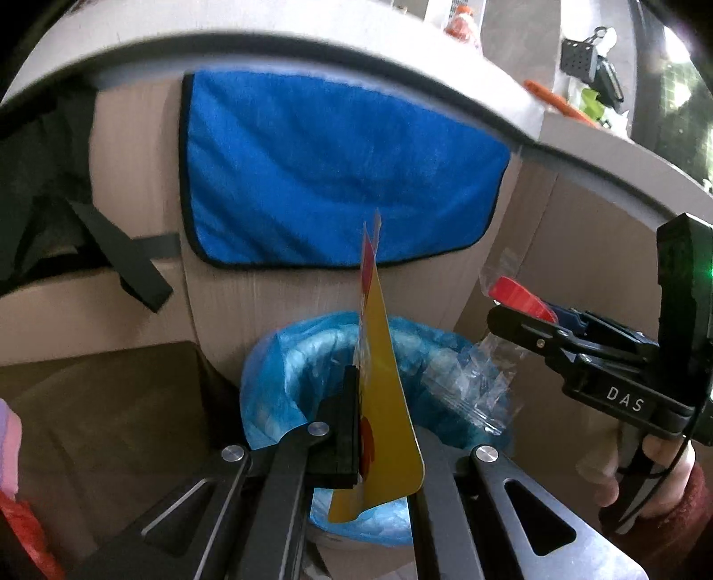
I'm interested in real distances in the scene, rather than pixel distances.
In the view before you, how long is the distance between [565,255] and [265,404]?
384 millimetres

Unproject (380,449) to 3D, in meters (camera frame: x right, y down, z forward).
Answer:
(0.007, 0.043, 0.072)

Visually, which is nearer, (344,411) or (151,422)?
(344,411)

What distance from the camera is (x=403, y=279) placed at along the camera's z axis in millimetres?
339

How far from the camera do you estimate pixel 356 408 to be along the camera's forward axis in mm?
91

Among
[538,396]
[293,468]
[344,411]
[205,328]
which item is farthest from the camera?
[538,396]

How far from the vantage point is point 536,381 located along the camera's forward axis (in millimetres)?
331

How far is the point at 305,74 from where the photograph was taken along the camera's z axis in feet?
0.50

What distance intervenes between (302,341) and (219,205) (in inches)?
6.28

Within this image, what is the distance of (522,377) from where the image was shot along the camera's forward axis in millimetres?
354

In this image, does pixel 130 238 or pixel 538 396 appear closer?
pixel 130 238

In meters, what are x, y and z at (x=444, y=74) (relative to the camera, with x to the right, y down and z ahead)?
(0.077, -0.200, 0.171)

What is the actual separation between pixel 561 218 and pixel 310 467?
1.273 ft

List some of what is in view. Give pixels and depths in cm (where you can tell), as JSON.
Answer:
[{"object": "red roll", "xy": [517, 292], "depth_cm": 14.5}, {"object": "blue bag", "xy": [290, 370], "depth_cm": 24.9}, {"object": "blue towel", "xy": [339, 170], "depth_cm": 20.6}, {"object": "flat yellow snack packet", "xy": [383, 402], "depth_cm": 7.7}, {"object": "brown mat", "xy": [103, 402]}]

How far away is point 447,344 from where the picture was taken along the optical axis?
1.056 feet

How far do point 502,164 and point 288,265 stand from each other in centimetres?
28.9

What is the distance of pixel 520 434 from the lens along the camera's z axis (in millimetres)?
347

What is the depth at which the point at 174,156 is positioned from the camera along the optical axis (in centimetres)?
14.8
